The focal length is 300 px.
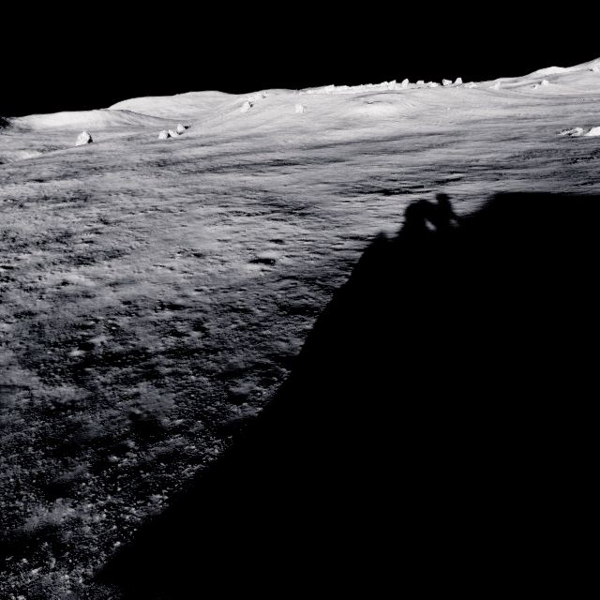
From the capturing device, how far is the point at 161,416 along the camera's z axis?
783 centimetres

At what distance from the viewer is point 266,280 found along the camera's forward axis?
14.8 meters

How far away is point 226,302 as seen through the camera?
43.9ft

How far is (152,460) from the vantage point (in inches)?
262

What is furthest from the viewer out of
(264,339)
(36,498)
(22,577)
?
(264,339)

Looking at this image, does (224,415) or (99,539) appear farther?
(224,415)

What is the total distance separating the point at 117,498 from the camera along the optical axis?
19.7ft

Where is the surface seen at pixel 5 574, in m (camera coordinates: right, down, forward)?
(-5.00, 4.65, 5.09)

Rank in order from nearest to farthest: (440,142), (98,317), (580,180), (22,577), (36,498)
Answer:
1. (22,577)
2. (36,498)
3. (98,317)
4. (580,180)
5. (440,142)

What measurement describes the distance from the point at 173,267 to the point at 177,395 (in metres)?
10.7

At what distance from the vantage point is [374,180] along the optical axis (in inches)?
1240

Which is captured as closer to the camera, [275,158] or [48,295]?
[48,295]

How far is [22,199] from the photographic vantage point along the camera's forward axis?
38281 mm

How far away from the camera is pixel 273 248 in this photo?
18.4 meters

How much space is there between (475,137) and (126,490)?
214 ft

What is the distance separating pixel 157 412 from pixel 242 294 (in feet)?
22.2

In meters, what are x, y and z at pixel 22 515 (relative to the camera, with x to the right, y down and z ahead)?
(-5.55, 4.30, 5.99)

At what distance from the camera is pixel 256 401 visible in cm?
770

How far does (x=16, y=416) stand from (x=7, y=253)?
19.6 meters

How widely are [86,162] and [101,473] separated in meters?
82.0

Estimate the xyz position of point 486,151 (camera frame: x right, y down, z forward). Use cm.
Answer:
(2483, -1983, 4003)

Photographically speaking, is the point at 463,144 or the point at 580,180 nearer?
the point at 580,180

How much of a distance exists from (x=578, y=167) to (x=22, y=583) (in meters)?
40.0
